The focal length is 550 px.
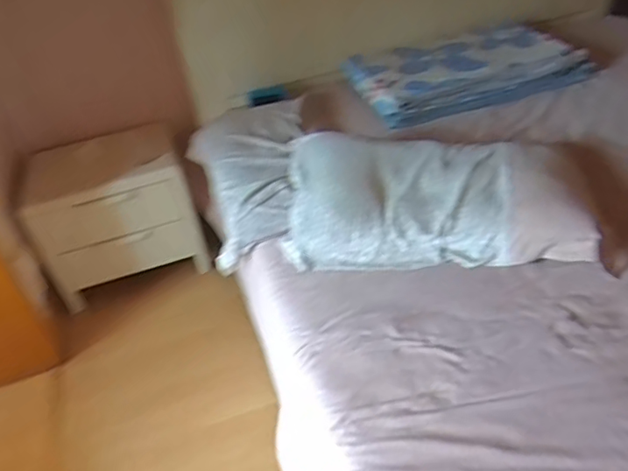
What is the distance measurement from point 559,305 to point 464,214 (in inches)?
10.89

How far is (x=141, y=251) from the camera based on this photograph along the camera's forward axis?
6.214 ft

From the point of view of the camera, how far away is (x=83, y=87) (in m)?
1.789

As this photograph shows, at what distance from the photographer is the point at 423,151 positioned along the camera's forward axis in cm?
134.6

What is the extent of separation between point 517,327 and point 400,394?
0.255m

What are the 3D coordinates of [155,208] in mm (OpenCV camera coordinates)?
(-537, -90, 1856)

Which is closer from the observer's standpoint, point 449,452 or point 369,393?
point 449,452

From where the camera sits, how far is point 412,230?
47.56 inches

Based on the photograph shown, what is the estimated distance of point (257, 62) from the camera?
6.904 feet

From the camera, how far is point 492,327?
1038mm

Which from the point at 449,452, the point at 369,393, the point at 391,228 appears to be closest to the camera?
the point at 449,452

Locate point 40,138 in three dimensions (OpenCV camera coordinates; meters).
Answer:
(-0.894, -0.317, 1.794)

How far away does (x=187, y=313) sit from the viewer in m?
1.952

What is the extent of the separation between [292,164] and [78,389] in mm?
1041

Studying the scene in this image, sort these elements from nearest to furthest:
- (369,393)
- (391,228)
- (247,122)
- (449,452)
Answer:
(449,452), (369,393), (391,228), (247,122)

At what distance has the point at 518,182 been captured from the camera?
120.3 cm

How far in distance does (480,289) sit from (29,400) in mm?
1409

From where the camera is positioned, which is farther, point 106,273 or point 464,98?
point 106,273

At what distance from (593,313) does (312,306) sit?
561 millimetres

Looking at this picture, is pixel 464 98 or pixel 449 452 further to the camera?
pixel 464 98

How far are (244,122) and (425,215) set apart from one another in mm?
655

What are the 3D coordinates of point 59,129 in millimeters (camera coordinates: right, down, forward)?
(-839, -350, 1806)

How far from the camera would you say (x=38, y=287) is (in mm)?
1759
